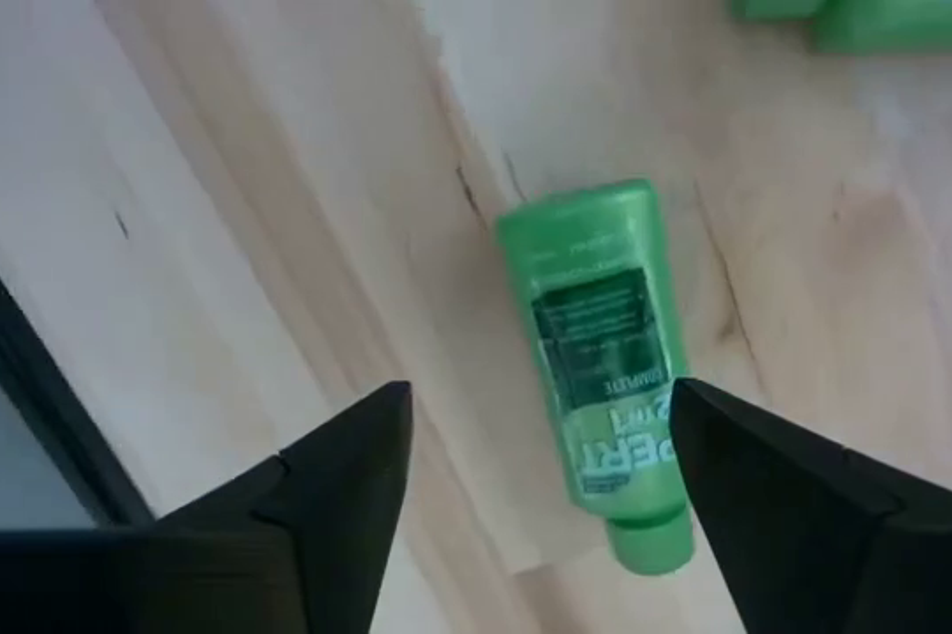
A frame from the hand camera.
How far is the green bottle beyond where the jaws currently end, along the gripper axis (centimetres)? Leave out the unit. 2.0
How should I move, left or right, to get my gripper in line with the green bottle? right
